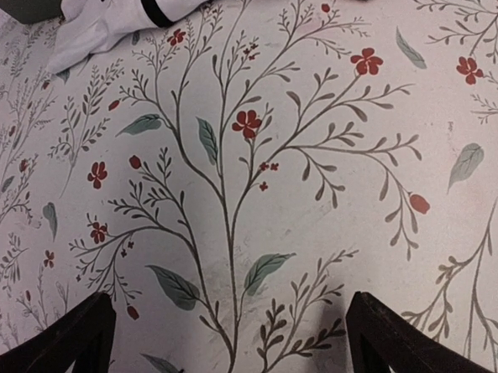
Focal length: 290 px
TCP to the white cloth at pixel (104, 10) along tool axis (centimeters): 15.2
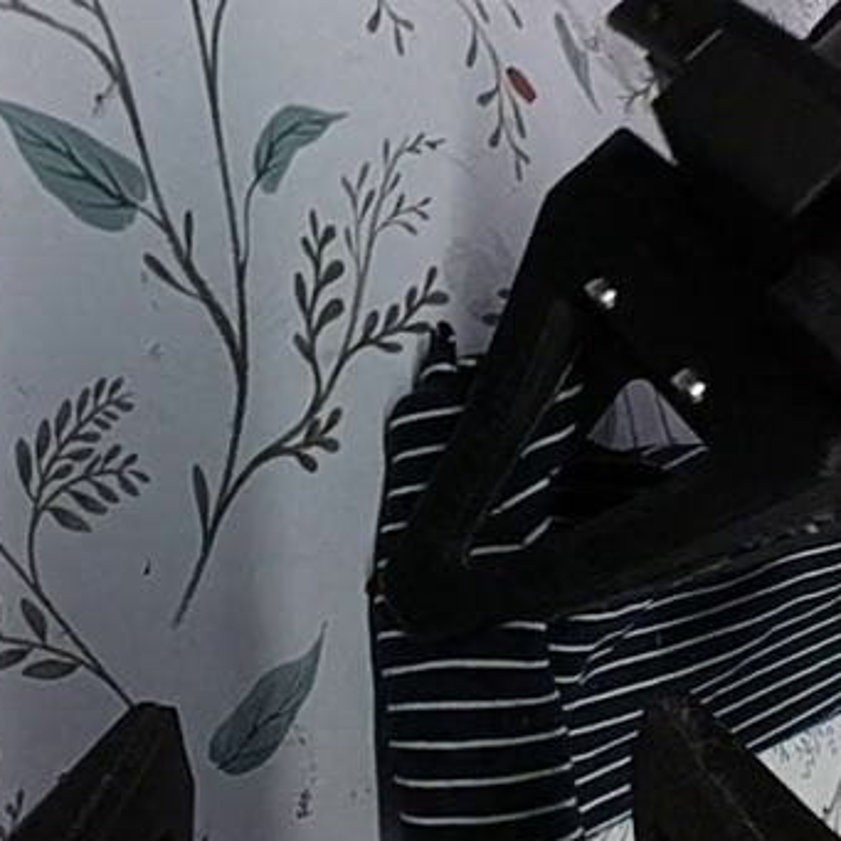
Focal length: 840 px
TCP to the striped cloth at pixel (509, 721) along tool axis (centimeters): 2.4
